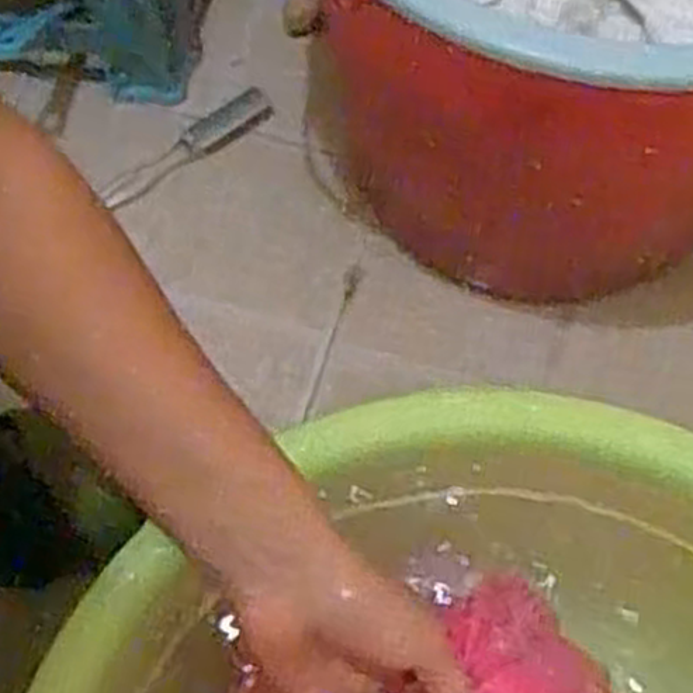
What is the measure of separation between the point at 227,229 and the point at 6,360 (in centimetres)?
37.7

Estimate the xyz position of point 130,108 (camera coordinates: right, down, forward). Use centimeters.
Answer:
(-17.4, -19.2, 86.0)

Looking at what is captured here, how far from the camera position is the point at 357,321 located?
0.78 meters

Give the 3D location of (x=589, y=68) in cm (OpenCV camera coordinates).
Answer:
(10.3, -11.9, 46.9)

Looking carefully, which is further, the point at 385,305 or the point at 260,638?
the point at 385,305

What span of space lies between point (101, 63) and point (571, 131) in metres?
0.37

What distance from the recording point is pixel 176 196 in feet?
2.69

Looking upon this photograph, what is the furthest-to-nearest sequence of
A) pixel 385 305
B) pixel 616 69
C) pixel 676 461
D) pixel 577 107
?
pixel 577 107 → pixel 385 305 → pixel 676 461 → pixel 616 69

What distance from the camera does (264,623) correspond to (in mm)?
481

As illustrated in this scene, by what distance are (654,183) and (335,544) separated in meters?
0.54

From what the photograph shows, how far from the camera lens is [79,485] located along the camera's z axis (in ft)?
1.67

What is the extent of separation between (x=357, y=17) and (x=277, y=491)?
1.724 ft

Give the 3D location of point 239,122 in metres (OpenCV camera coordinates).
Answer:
(-0.086, -0.179, 0.862)

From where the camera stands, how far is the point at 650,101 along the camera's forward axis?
863 millimetres

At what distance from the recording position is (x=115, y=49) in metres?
0.82

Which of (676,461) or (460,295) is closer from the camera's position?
(676,461)

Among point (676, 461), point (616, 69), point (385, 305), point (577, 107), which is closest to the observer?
point (616, 69)

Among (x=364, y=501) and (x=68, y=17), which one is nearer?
(x=364, y=501)

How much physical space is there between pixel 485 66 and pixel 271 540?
53.7 cm

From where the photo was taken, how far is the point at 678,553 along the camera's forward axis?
1.864 ft

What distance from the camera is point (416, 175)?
3.058 feet

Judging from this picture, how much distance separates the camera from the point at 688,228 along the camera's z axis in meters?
0.91

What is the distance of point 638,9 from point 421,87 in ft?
1.12
